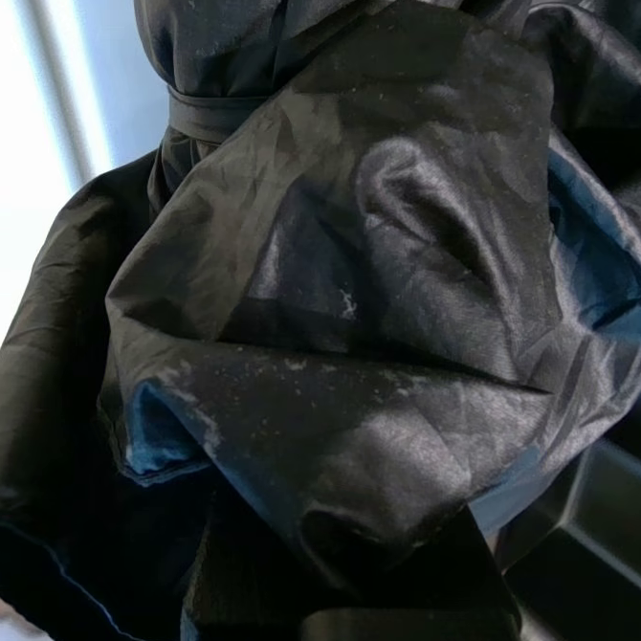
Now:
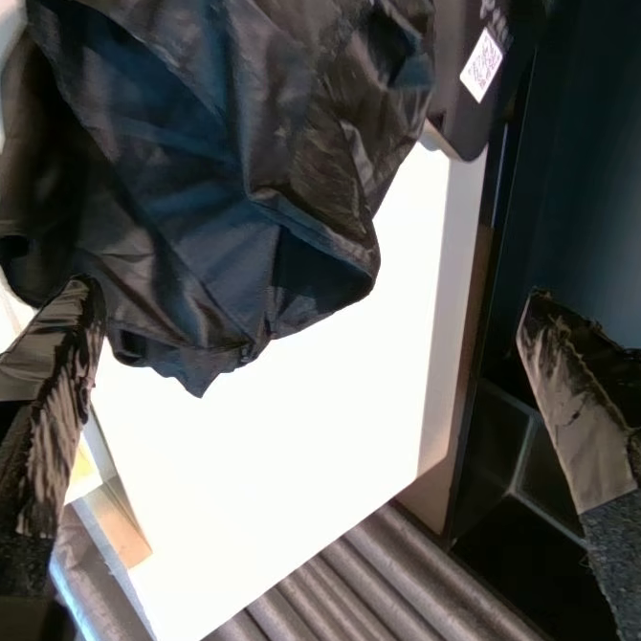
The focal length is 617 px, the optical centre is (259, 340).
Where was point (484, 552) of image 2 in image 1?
[531, 585]
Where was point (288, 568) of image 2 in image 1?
hidden
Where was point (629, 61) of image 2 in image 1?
out of view
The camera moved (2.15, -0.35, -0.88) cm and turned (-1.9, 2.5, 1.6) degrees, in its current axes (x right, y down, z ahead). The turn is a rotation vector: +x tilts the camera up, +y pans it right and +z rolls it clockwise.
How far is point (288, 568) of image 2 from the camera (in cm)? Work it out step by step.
Same point in image 1: hidden, so can't triangulate
Estimated depth ≈ 52.0 cm
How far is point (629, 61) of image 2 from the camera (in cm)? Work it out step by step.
Same point in image 1: out of view, so can't triangulate
Estimated depth ≈ 39.8 cm
